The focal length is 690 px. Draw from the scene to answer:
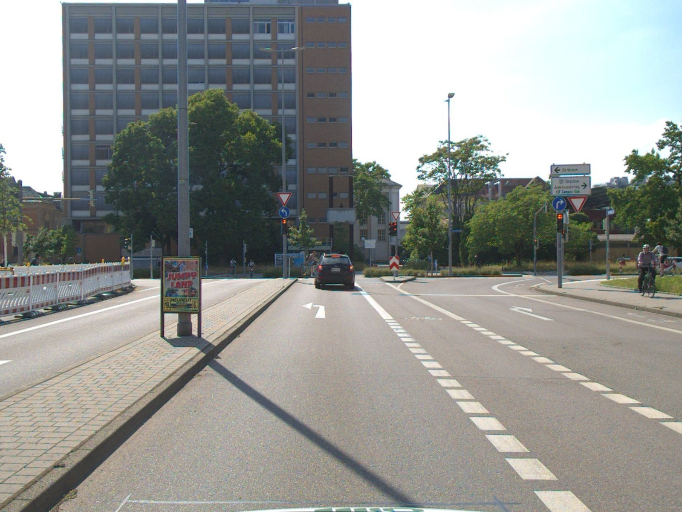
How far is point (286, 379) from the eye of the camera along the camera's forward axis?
27.9ft

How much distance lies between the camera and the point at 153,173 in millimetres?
73638

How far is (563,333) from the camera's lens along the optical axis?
46.2 feet

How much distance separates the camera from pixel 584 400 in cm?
747

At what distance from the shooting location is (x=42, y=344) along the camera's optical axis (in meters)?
11.6

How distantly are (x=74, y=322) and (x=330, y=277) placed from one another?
14890mm

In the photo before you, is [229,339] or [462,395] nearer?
[462,395]

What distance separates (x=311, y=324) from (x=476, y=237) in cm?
5732

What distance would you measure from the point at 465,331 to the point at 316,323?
3.27m

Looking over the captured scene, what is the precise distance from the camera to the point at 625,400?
7.55m

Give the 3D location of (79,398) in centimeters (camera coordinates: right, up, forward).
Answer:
(-247, -128, 650)

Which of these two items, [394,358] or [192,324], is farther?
[192,324]

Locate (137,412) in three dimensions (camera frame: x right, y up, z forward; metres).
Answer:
(-1.83, -1.35, 6.20)

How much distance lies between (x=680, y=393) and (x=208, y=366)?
18.9 feet

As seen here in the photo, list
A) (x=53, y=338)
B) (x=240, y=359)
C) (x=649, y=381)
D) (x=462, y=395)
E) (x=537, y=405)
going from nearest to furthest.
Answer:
(x=537, y=405)
(x=462, y=395)
(x=649, y=381)
(x=240, y=359)
(x=53, y=338)

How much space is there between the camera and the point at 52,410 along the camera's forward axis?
5985 mm

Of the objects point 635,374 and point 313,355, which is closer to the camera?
point 635,374

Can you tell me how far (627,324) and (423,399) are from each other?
33.7 feet

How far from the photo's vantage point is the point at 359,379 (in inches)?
333

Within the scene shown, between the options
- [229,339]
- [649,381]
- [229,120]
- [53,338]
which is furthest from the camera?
[229,120]

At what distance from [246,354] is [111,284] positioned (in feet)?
58.0

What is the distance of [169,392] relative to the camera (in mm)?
7137

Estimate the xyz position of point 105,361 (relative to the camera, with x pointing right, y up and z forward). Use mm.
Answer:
(-2954, -1264, 8613)
